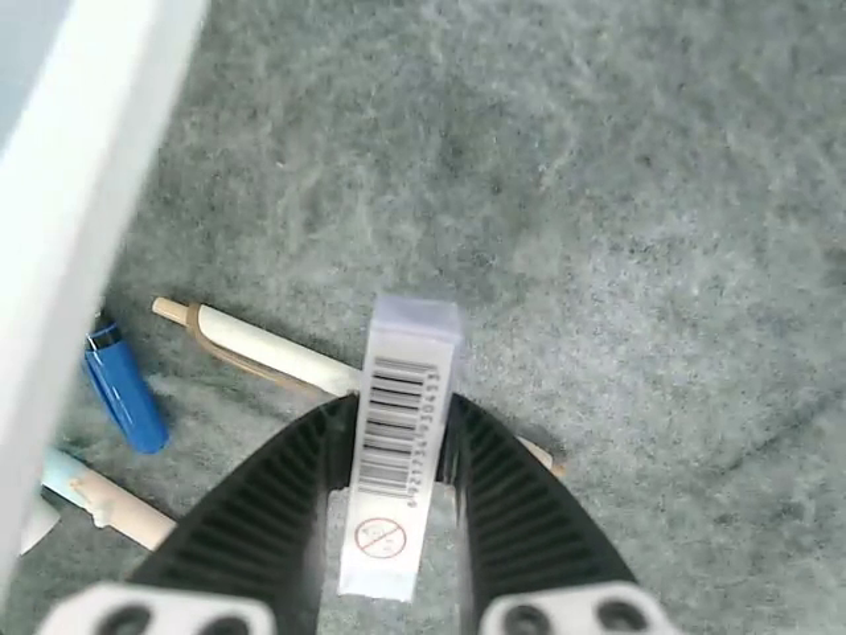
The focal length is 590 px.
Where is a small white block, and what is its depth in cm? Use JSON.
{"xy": [409, 349], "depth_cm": 11.3}
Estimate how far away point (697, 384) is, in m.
0.19
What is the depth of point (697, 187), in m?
0.17
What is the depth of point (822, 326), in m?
0.18
